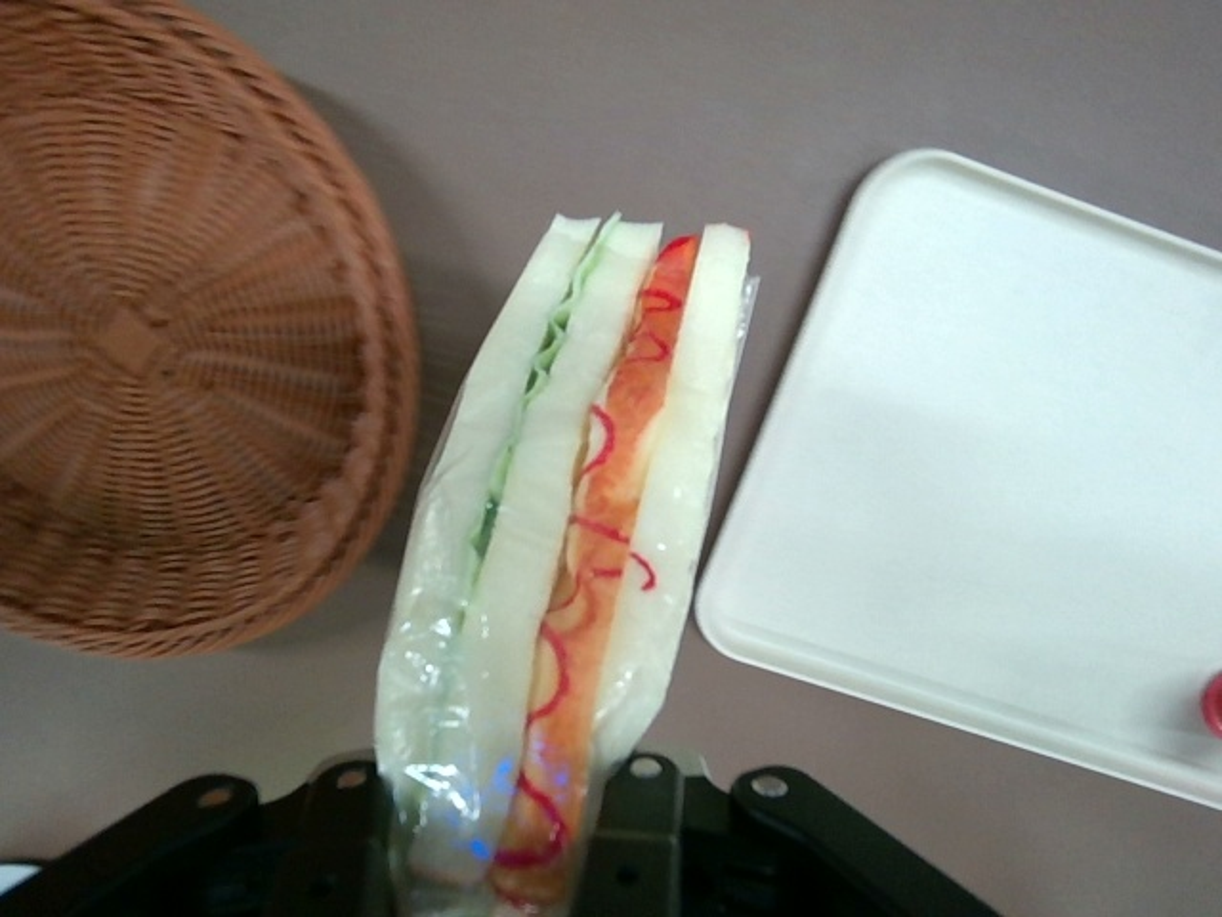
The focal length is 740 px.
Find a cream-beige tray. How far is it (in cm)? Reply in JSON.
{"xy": [995, 459], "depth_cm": 37.2}
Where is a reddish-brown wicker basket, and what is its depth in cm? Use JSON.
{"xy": [161, 362], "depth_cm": 35.3}
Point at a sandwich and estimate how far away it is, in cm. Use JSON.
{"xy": [575, 554], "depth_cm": 11.5}
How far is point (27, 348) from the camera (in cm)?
35.5
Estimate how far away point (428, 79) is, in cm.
33.2
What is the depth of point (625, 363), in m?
0.129
